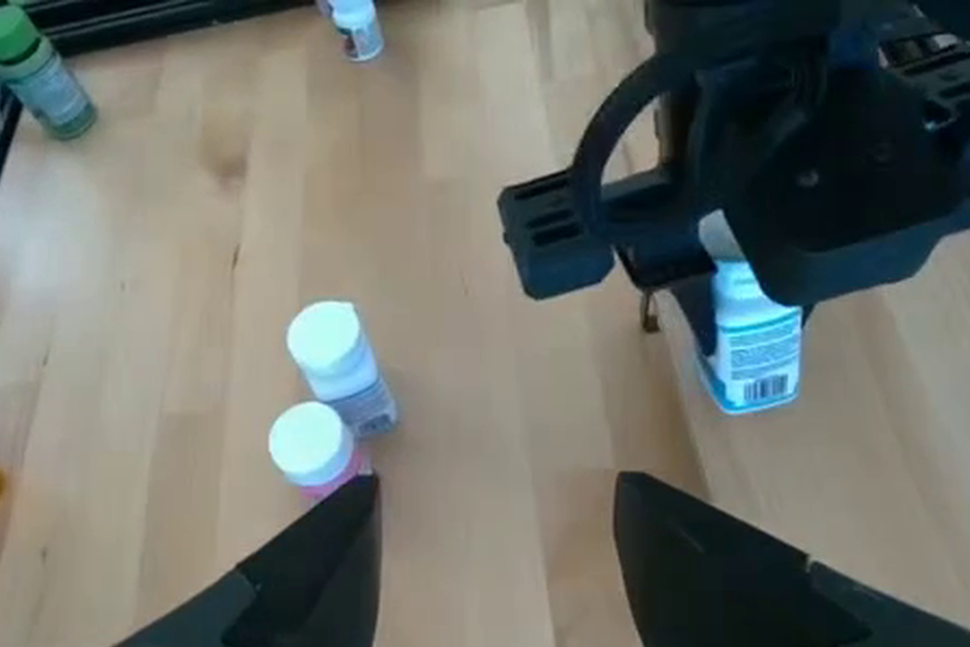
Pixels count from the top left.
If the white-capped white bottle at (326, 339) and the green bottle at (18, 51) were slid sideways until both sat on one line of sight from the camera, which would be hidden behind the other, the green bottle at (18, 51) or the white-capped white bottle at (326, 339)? The green bottle.
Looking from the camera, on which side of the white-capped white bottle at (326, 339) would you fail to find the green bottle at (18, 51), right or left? Right.
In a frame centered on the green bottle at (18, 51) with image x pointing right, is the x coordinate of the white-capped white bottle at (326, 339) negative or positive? Positive.
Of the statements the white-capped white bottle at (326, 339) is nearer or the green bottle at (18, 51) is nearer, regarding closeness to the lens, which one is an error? The green bottle is nearer.
